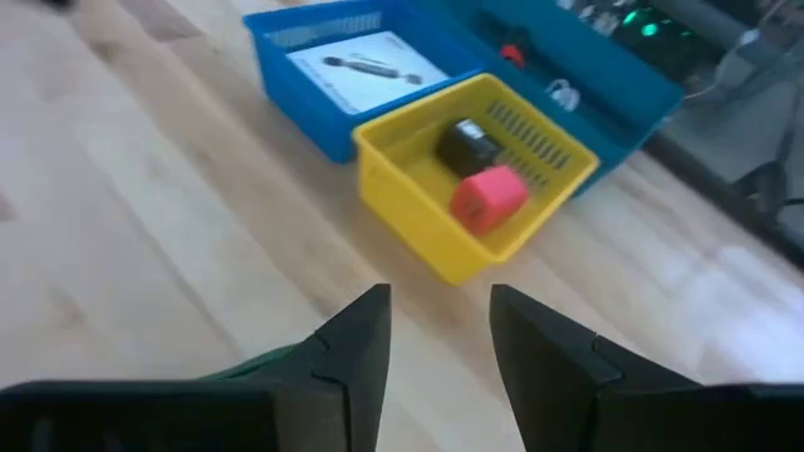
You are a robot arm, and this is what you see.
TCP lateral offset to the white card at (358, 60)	4.6 centimetres to the left
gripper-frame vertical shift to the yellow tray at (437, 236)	3.2 centimetres down
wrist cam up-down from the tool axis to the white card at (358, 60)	6.7 centimetres up
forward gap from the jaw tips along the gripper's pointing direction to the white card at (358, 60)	25.1 centimetres
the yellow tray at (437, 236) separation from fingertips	12.9 centimetres
